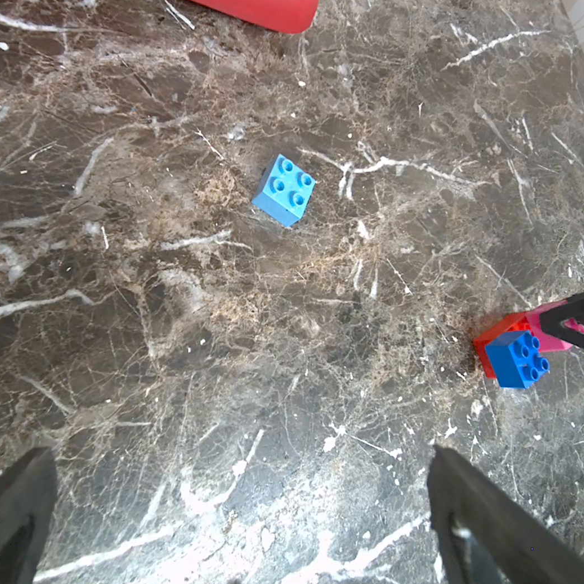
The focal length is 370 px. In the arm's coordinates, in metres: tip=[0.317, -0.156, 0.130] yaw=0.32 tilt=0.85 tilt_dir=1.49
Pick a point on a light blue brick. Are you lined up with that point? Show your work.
Light blue brick: at (284, 190)
Spot straight below the gripper: (152, 422)
Error right in the picture ~ 0.074 m
Error up in the picture ~ 0.132 m
Picture right, in the arm's axes = (cos(yaw), sin(yaw)) = (cos(0.32), sin(0.32)) = (0.949, 0.315)
Picture up, in the arm's axes = (-sin(yaw), cos(yaw)) = (-0.315, 0.949)
Move = error right * picture right + error up * picture up = 0.074 * (0.949, 0.315) + 0.132 * (-0.315, 0.949) = (0.029, 0.149) m
Target = tip + move = (0.317, -0.156) + (0.029, 0.149) = (0.346, -0.007) m
Distance to move = sqrt(0.029**2 + 0.149**2) = 0.152 m
Lined up (within 0.02 m)? 0.152 >= 0.02, so no
